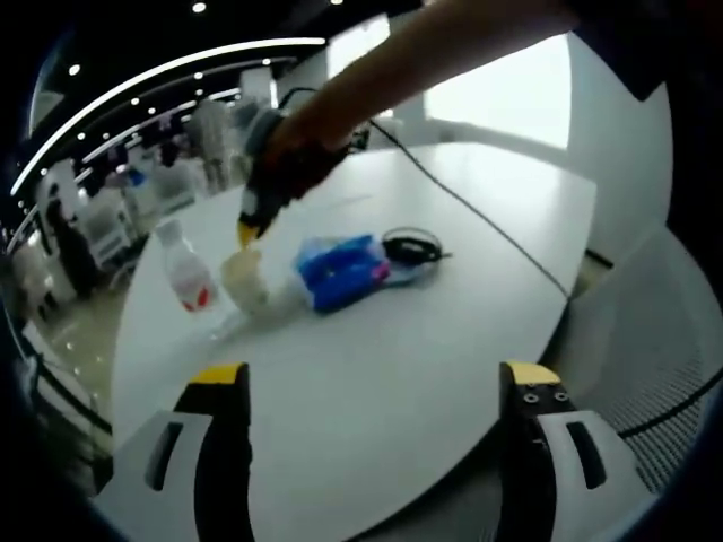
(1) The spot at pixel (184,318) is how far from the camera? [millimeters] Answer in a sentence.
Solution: The z-distance from the camera to the spot at pixel (184,318) is 304 millimeters.
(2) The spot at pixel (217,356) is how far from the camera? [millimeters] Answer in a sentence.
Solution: The z-distance from the camera to the spot at pixel (217,356) is 253 millimeters.
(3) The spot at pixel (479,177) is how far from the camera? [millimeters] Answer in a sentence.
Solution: The z-distance from the camera to the spot at pixel (479,177) is 841 millimeters.
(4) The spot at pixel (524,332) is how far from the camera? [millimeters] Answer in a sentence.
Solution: The z-distance from the camera to the spot at pixel (524,332) is 263 millimeters.
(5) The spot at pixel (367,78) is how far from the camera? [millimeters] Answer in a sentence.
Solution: The z-distance from the camera to the spot at pixel (367,78) is 167 millimeters.
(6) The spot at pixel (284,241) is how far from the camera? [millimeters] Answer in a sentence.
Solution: The z-distance from the camera to the spot at pixel (284,241) is 489 millimeters.
